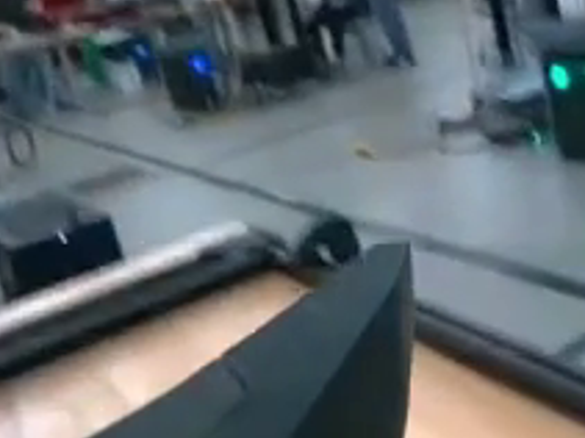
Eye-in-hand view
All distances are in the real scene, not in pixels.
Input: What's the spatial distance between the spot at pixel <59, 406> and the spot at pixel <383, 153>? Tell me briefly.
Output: Looks like 4.31 m.
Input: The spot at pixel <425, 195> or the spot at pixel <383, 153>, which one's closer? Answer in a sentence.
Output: The spot at pixel <425, 195> is closer.
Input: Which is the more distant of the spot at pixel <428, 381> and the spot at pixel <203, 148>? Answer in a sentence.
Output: The spot at pixel <203, 148> is deeper.
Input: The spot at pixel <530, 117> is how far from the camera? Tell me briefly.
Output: Approximately 4.48 m.
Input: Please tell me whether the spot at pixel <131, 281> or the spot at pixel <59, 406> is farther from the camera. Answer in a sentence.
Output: It's the spot at pixel <131, 281>.
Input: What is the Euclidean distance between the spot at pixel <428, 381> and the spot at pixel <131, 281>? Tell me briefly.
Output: Estimated: 0.38 m.
